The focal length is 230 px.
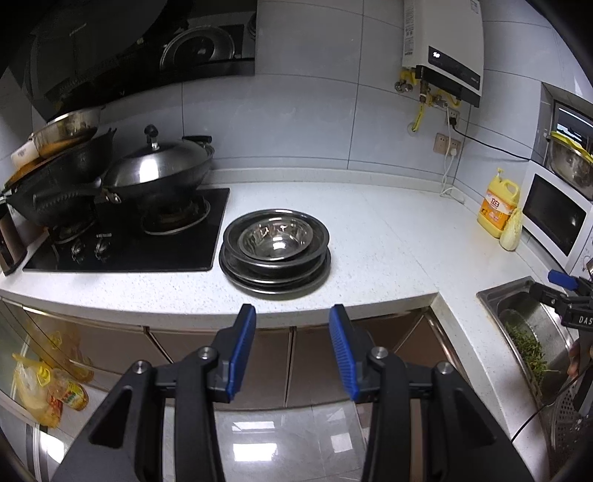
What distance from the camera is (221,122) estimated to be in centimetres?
64.6

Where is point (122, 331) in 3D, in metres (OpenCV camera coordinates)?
(-0.352, 0.168, 0.349)

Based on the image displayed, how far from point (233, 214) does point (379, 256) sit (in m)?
0.379

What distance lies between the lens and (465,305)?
14.09 inches

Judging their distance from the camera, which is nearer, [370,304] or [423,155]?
[370,304]

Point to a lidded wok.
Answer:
[156, 178]

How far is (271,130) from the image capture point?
693 millimetres

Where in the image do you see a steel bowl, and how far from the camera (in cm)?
(276, 239), 42.2 cm

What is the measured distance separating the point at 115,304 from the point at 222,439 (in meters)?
0.819

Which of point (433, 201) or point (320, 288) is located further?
point (433, 201)

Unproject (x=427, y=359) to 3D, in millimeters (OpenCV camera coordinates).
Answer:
(311, 254, 418)

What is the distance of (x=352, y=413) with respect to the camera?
84.0 cm

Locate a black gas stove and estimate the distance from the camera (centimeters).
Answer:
(130, 237), 46.5 centimeters

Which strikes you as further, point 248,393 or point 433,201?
point 433,201

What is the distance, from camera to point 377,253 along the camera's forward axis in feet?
1.588

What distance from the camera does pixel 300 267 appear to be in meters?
0.352

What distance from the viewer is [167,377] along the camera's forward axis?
66 millimetres

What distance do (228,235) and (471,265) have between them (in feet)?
1.958

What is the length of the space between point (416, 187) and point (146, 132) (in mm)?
1013

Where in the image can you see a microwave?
(556,219)

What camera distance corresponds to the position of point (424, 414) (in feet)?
0.191
